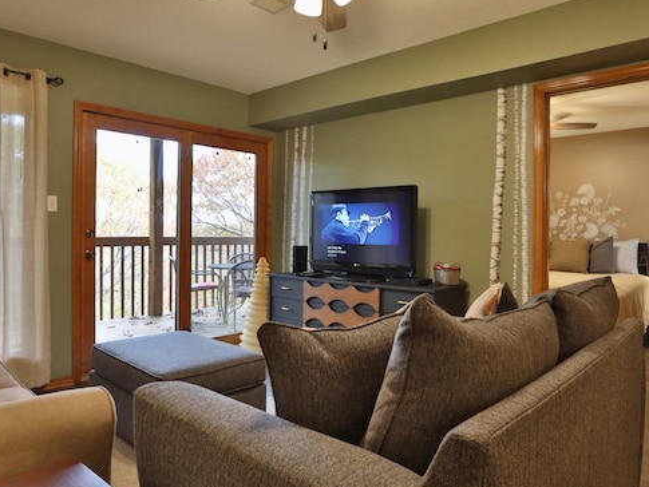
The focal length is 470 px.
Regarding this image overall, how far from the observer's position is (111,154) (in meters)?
3.74

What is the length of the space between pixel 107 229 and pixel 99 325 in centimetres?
75

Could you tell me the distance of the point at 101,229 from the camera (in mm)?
3681

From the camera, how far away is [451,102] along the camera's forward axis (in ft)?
11.7

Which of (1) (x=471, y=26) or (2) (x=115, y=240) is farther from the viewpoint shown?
(2) (x=115, y=240)

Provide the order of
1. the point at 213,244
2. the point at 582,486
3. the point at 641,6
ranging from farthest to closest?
1. the point at 213,244
2. the point at 641,6
3. the point at 582,486

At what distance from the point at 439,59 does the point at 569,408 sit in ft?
8.98

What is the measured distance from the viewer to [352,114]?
4115 mm

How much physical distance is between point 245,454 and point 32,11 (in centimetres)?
312

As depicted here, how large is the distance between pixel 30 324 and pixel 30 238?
22.7 inches

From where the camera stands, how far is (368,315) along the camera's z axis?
3.52 metres

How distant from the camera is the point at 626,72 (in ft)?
9.01

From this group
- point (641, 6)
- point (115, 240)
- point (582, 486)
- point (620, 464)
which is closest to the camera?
point (582, 486)

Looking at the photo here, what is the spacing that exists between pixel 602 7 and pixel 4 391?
3.38 m

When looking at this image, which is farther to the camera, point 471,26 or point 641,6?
point 471,26

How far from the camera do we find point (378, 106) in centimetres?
383

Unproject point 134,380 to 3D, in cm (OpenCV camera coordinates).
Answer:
(-90, 65, 226)

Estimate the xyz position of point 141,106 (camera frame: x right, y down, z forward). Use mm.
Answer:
(-1486, -1114, 3838)

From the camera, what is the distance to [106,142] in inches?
145

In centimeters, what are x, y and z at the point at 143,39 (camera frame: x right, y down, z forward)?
(-125, -142, 327)

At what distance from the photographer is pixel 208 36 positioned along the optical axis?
10.6 ft

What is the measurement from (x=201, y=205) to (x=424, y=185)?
2030 mm

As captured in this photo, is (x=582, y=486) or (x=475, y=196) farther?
(x=475, y=196)
